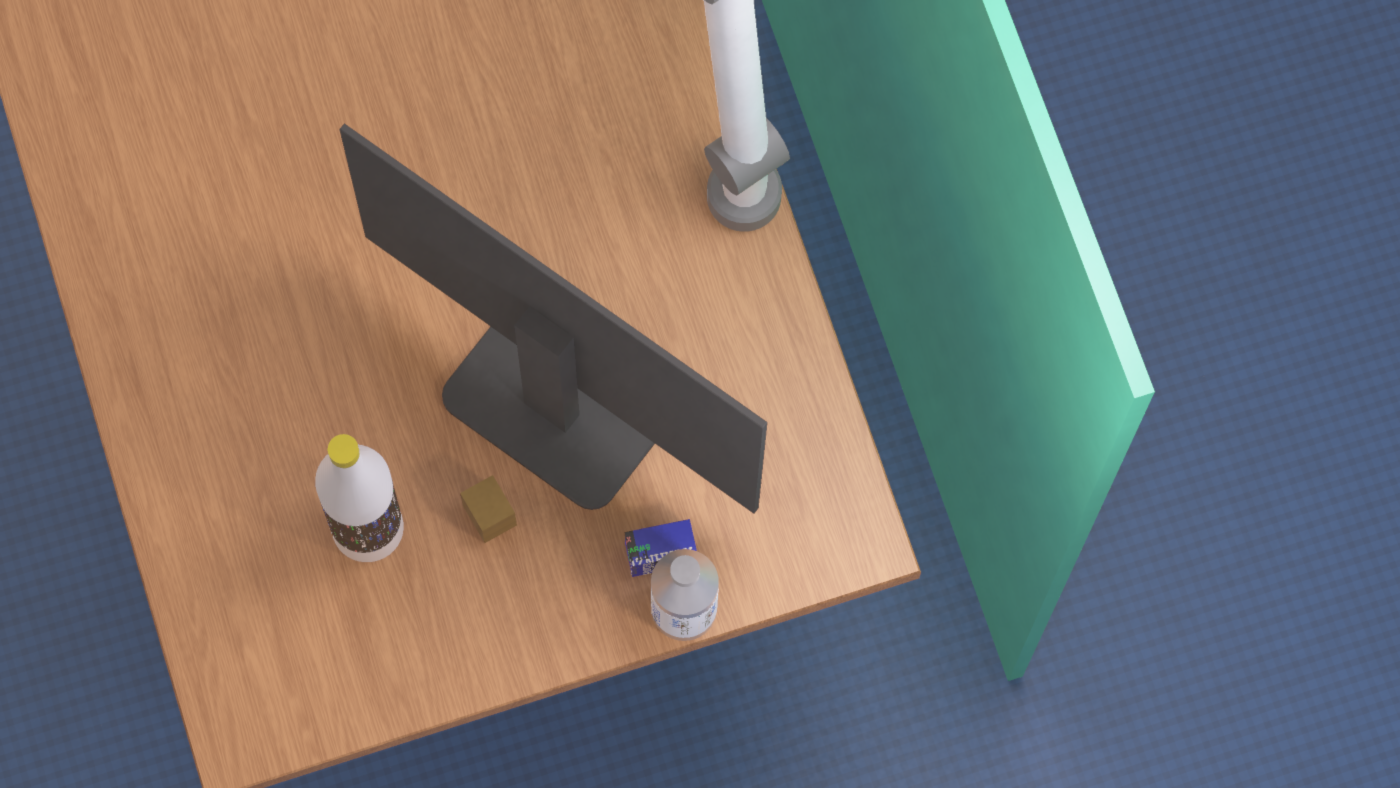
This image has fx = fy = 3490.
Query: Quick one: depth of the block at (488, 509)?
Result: 3.65 meters.
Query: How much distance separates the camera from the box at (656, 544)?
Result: 3.65 meters.
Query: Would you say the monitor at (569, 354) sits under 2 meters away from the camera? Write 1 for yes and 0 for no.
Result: 0
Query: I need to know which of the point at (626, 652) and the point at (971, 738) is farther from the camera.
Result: The point at (971, 738).
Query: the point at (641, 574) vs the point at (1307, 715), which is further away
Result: The point at (1307, 715).
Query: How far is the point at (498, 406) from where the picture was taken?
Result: 3.73 meters.
